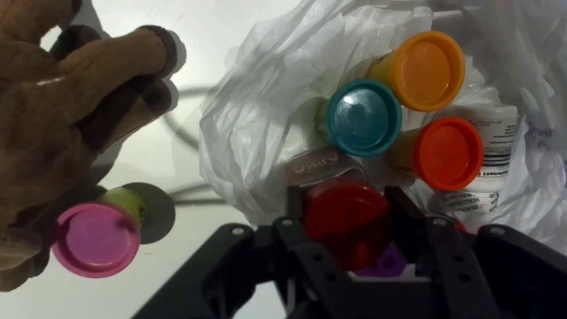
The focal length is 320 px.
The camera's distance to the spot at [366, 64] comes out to 9.9 in.
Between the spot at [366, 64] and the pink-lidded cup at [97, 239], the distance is 9.0 in.
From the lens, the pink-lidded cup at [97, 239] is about 8.2 in away.
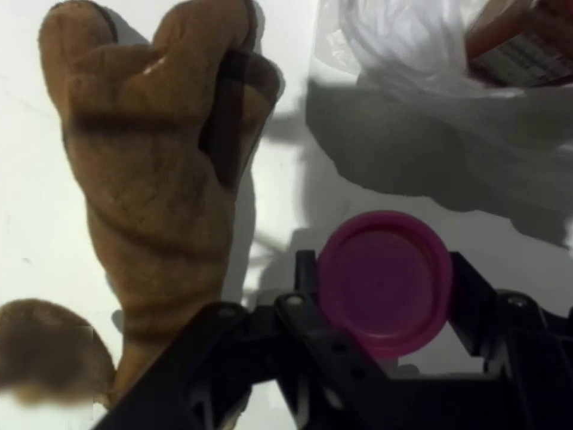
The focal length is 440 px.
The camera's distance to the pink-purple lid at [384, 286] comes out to 6.0 in.
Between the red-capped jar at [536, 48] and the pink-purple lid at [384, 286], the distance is 4.2 in.
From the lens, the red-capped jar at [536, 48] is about 6.4 in away.
